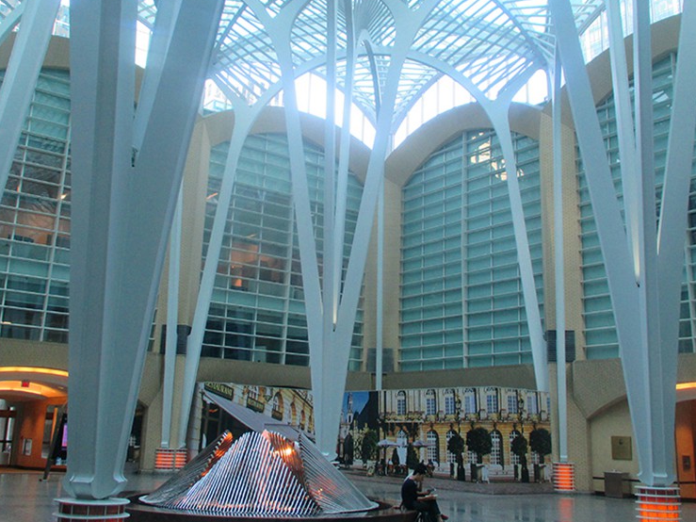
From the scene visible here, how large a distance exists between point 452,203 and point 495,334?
8562 millimetres

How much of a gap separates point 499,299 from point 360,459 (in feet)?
41.4

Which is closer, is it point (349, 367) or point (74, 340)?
point (74, 340)

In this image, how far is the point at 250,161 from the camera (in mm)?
44965

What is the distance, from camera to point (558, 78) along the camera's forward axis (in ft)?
114

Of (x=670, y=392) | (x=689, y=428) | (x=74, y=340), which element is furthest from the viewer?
(x=689, y=428)

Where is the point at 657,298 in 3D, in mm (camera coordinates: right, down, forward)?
(5630, 672, 13638)

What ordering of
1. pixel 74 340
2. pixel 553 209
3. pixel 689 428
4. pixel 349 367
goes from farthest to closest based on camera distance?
pixel 349 367
pixel 553 209
pixel 689 428
pixel 74 340

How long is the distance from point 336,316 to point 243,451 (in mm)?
9012

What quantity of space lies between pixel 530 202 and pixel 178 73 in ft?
114

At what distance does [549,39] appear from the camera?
37316 millimetres

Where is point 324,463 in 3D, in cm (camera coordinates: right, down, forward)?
(-45, 391, 1473)

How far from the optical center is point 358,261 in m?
23.4

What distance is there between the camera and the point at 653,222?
1362 centimetres

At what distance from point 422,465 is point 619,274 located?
5.25 m

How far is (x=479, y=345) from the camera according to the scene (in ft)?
139

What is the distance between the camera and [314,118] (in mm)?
44204

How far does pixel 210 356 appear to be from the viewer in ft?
136

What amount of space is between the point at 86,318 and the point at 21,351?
29.9 m

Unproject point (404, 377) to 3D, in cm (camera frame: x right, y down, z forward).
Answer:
(343, 702, 4575)

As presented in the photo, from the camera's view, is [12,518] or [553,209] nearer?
[12,518]

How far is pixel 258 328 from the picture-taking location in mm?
43407

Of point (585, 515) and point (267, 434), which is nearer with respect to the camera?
point (267, 434)
